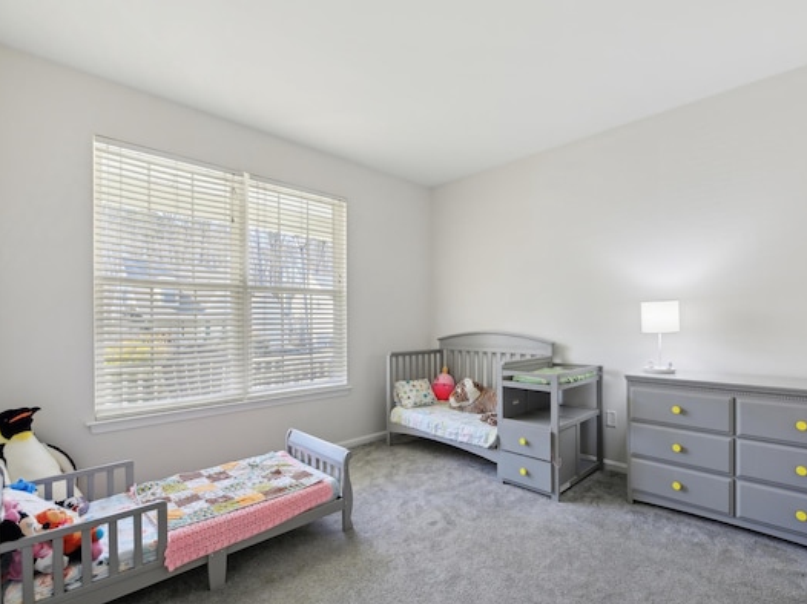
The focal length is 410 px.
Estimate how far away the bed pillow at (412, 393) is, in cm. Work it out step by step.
Opposite edges: (393, 395), (434, 395)
Real span ≈ 38.9 cm
Span in pixels = 434 - 393 = 41 px
Distance from the camera = focal length * real span / span in pixels = 410 * 38.9 / 41 = 389.0 cm
